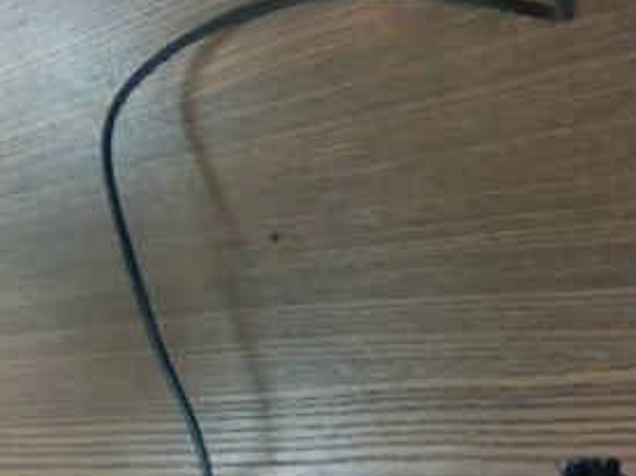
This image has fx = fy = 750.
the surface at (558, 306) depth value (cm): 25.1
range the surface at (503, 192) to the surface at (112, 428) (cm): 20.1
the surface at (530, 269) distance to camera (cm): 25.1
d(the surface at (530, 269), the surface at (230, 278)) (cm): 10.9
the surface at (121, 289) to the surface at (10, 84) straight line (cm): 10.3
